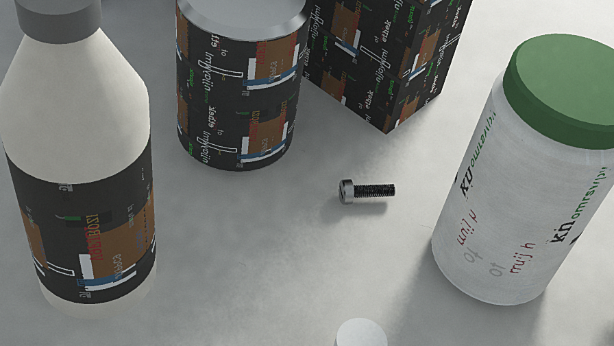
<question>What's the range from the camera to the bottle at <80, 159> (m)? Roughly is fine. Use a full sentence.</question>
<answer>The z-distance from the camera to the bottle at <80, 159> is 0.29 meters.</answer>
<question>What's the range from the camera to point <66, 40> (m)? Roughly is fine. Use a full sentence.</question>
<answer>The z-distance from the camera to point <66, 40> is 0.27 meters.</answer>
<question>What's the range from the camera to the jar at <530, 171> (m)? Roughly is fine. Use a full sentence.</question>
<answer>The z-distance from the camera to the jar at <530, 171> is 0.34 meters.</answer>
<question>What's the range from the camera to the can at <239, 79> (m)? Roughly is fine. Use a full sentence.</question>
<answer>The z-distance from the camera to the can at <239, 79> is 0.40 meters.</answer>
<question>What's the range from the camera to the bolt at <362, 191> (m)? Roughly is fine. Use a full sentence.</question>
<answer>The z-distance from the camera to the bolt at <362, 191> is 0.45 meters.</answer>
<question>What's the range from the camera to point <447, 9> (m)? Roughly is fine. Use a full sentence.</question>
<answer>The z-distance from the camera to point <447, 9> is 0.45 meters.</answer>
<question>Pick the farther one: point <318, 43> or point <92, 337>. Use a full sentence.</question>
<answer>Comparing point <92, 337> and point <318, 43>, the more distant object is point <318, 43>.</answer>
